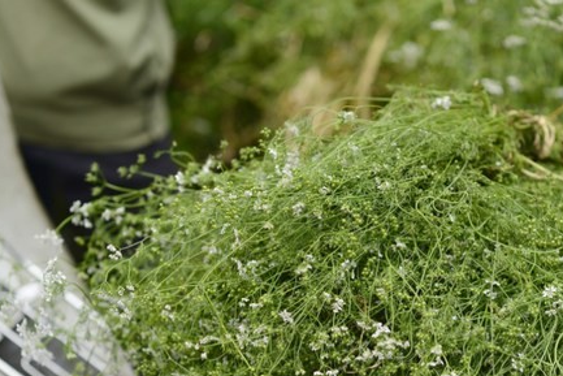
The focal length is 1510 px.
(1) Give the depth of the dark trousers relative to the camera.
[A] 1.99 m
[B] 1.00 m
Solution: A
(2) Report the depth value at the spot at pixel <346, 348>.
[A] 1.28 m
[B] 2.55 m
[C] 0.64 m
[D] 0.32 m
Solution: A
(3) What distance separates the bundle of green herbs at <377, 323> from the camera?
[A] 0.85 m
[B] 1.25 m
Solution: B
(4) Which is nearer to us in this shot, the spot at pixel <324, 197> or the spot at pixel <59, 0>?
[A] the spot at pixel <59, 0>
[B] the spot at pixel <324, 197>
Solution: B
(5) How far is the spot at pixel <507, 167> from me, looking through this camera?
[A] 1.37 m
[B] 0.86 m
[C] 0.54 m
Solution: A
